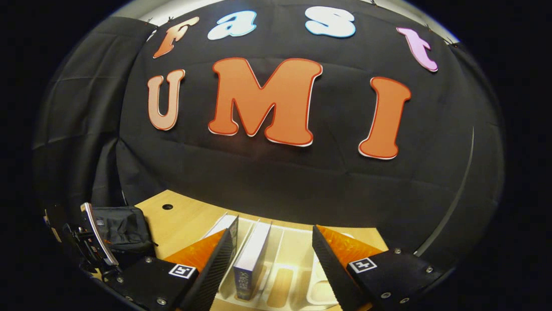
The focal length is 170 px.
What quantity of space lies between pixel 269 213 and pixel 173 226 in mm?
391

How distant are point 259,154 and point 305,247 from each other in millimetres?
355

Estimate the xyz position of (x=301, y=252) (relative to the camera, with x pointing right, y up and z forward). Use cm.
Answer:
(7.0, -28.5, 34.6)

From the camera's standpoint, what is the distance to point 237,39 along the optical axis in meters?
0.436

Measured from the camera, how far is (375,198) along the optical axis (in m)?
0.515

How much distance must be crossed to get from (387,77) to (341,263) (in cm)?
57.3

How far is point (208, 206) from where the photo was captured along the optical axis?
2.121 ft

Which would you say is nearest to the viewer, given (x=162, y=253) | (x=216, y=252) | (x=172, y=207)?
(x=216, y=252)

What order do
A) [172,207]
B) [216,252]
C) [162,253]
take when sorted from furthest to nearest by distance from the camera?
[172,207] → [162,253] → [216,252]

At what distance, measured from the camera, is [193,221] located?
0.515 m

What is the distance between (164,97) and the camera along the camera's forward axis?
542 millimetres

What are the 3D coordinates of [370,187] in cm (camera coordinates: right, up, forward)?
(34.7, -12.8, 50.3)

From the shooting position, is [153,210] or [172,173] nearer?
[153,210]

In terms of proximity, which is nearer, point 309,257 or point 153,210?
point 309,257

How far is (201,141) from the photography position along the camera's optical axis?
0.563m

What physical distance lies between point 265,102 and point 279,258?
0.522 meters

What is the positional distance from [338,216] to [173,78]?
94.4cm

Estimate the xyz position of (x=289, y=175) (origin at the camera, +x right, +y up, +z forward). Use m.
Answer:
(0.045, -0.078, 0.541)

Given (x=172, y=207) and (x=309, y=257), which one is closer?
(x=309, y=257)

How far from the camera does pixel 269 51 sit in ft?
1.402

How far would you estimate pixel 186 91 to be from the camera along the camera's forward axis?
0.512 metres

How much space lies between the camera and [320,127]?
467 mm

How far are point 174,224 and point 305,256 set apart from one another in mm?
472
